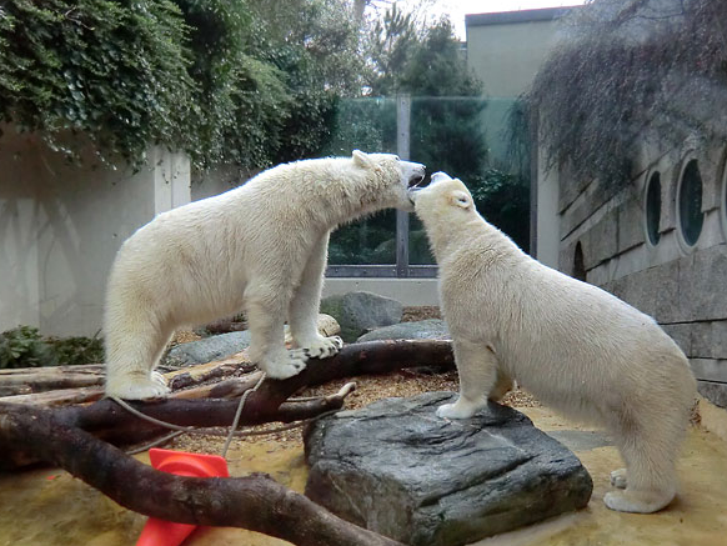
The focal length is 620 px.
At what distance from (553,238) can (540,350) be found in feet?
28.8

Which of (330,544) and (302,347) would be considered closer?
(330,544)

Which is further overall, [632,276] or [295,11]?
[295,11]

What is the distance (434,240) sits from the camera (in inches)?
148

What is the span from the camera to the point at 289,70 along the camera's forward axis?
11845 mm

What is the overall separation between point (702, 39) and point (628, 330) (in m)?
2.77

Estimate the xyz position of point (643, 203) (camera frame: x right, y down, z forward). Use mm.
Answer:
(3195, -793, 6894)

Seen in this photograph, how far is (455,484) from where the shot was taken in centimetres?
298

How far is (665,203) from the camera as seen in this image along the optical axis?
611 cm

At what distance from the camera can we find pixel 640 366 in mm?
3061

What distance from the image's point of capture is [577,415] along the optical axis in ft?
10.9

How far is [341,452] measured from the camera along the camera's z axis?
337cm

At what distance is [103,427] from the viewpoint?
363cm

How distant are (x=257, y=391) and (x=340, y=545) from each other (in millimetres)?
1218

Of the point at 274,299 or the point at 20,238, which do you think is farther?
the point at 20,238

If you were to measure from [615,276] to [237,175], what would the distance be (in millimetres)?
6402

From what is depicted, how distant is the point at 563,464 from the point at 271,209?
2.07 meters

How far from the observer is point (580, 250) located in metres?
10.5

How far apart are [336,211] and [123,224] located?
5.93 metres

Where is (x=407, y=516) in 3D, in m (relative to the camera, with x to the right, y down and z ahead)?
(0.22, 1.17, 2.92)

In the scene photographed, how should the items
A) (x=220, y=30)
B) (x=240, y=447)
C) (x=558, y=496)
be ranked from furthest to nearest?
(x=220, y=30)
(x=240, y=447)
(x=558, y=496)

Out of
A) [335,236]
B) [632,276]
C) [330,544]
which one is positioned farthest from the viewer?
[335,236]

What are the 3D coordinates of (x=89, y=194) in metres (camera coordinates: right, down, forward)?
(-3.61, -1.03, 8.54)
